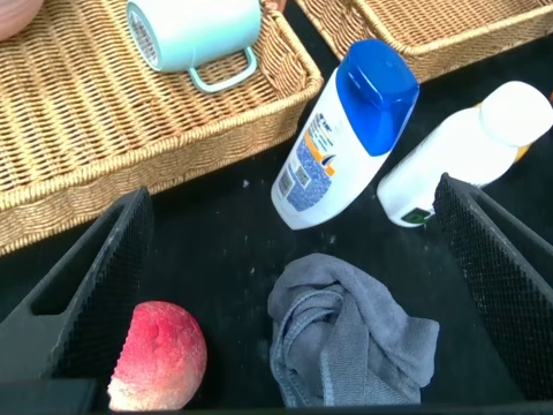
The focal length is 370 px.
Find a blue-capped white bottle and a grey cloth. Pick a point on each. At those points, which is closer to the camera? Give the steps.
Blue-capped white bottle: at (351, 131), depth: about 20.7 cm
Grey cloth: at (351, 347), depth: about 22.9 cm
Comparison: 20.7 < 22.9
Closer to the camera: blue-capped white bottle
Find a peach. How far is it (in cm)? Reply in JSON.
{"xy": [161, 363], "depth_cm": 19.9}
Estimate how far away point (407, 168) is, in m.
0.312
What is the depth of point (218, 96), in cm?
35.7
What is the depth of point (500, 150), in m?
0.248
